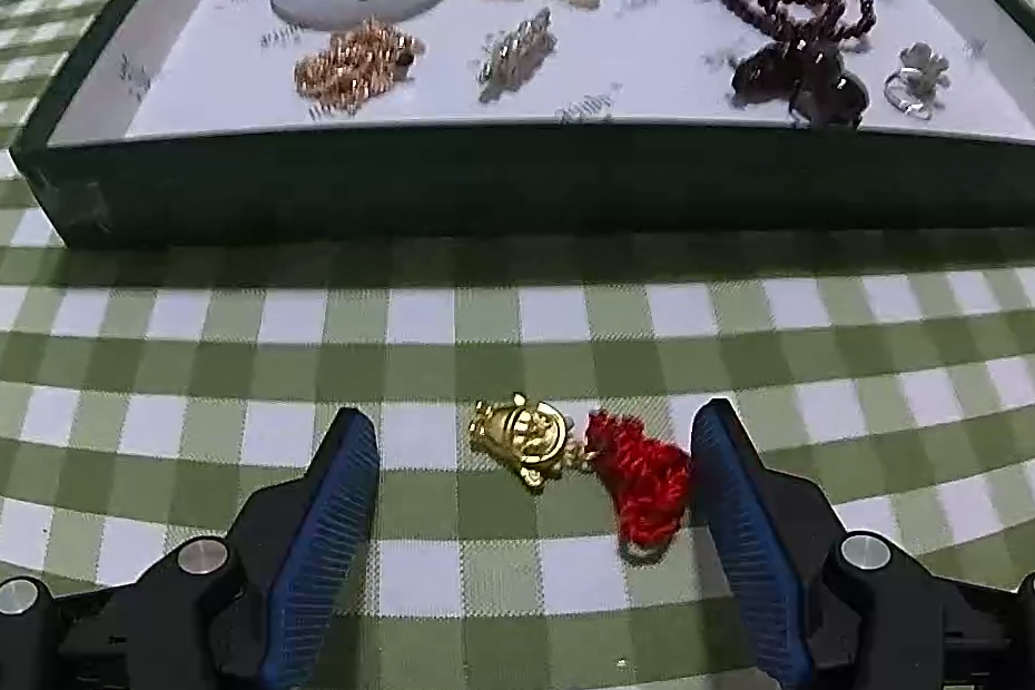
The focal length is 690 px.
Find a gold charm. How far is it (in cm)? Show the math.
Position in the image: (529, 437)
Edge pixels: (480, 404), (571, 468)
Apparent size = sqrt((571 - 480)**2 + (468 - 404)**2) = 111 px
Physical size ~ 2.1 cm
Depth = focal length * physical size / apparent size = 690 * 2.1 / 111 = 13.1 cm
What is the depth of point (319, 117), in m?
0.189
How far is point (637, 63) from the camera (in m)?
0.214
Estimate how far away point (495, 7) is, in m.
0.233
